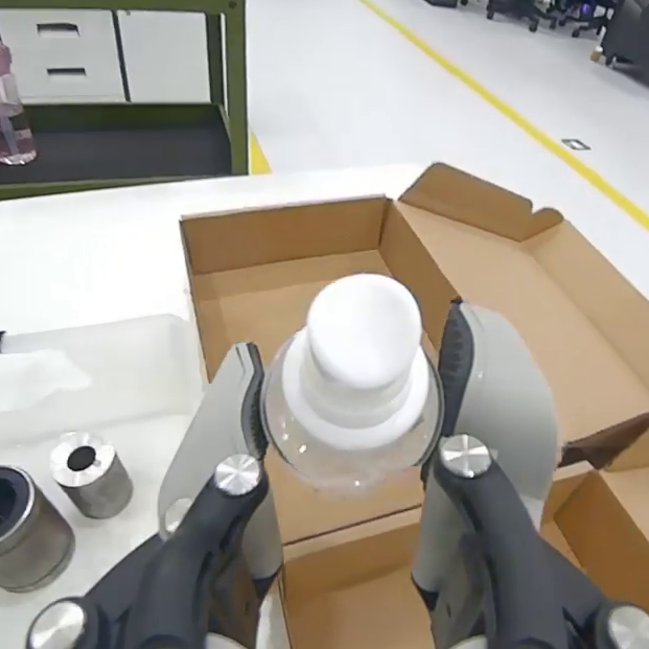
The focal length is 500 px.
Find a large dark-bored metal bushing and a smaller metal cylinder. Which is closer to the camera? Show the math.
Large dark-bored metal bushing: at (6, 524), depth ≈ 26.0 cm
Smaller metal cylinder: at (90, 473), depth ≈ 30.4 cm
Depths: 26.0 < 30.4
Closer to the camera: large dark-bored metal bushing
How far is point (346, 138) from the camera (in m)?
2.035
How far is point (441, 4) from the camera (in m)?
3.812
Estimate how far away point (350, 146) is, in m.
1.990
